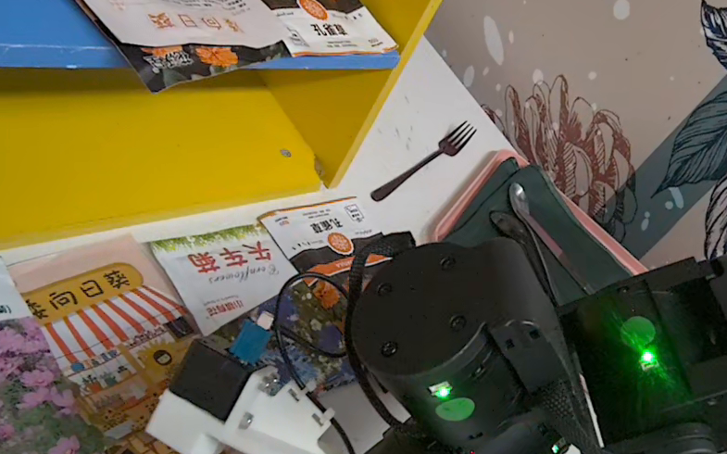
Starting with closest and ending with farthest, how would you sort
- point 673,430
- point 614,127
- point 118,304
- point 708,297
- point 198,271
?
1. point 673,430
2. point 708,297
3. point 118,304
4. point 198,271
5. point 614,127

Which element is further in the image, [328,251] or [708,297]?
[328,251]

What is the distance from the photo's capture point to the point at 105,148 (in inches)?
19.84

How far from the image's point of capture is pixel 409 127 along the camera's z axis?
744 mm

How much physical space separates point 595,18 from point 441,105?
0.755 feet

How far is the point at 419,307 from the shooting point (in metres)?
0.228

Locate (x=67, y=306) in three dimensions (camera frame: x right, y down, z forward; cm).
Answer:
(-17.6, 4.8, 41.7)

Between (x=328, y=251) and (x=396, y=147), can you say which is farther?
(x=396, y=147)

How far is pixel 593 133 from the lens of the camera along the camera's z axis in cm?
83.9

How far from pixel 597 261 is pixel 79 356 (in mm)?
567

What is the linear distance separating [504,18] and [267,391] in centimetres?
74.5

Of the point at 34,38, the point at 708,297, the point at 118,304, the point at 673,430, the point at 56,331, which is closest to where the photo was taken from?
the point at 673,430

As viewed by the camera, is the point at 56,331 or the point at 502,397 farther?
the point at 56,331

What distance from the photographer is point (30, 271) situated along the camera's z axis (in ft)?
1.391

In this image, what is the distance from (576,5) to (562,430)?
0.719m

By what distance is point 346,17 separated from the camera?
51.2 cm

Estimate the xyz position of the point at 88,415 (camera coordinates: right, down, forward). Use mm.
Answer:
(-151, 102, 376)

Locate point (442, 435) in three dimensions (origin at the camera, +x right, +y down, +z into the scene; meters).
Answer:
(0.031, 0.075, 0.231)

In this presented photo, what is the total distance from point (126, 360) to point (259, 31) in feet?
0.681

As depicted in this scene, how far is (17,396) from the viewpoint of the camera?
0.360 metres

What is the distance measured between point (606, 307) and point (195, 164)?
36.4 centimetres

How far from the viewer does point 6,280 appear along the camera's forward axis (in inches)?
15.81

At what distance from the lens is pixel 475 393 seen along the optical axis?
0.716 ft
